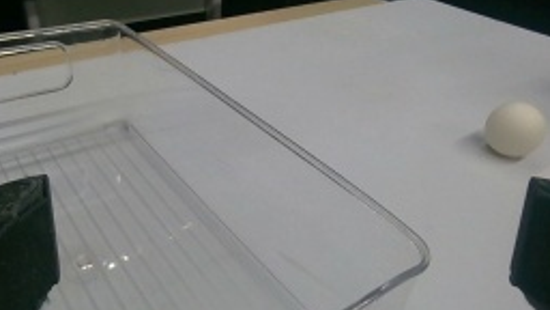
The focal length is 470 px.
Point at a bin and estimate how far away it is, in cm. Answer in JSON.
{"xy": [108, 227], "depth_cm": 26.5}
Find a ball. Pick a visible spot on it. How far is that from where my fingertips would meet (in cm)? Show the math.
Where the fingertips would meet: at (282, 192), depth ≈ 11.4 cm
Ball: at (516, 130), depth ≈ 33.0 cm
Forward = object depth − fingertip depth = 33.0 − 11.4 = 21.6 cm
Right of the fingertips ≈ 18.5 cm
Down from the fingertips ≈ -3.0 cm
Straight-line distance = √(forward² + right² + down²) = √(21.6² + 18.5² + (-3.0)²) = 28.6 cm
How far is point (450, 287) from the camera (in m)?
0.246
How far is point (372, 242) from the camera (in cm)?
17.5
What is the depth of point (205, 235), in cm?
26.5
